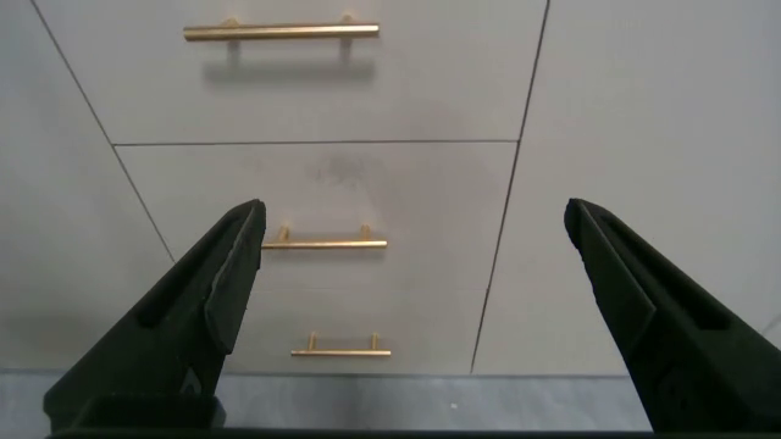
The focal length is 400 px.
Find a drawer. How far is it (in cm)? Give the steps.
Pixel: (427, 83)
Endpoints: (73, 71), (531, 71)
Size in pixels = 531 - 73 = 458 px
Physical size ~ 40.7 cm
Distance = focal length * physical size / size in pixels = 400 * 40.7 / 458 = 35.5 cm
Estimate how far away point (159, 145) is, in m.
0.41
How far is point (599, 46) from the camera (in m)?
0.35
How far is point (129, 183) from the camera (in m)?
0.43
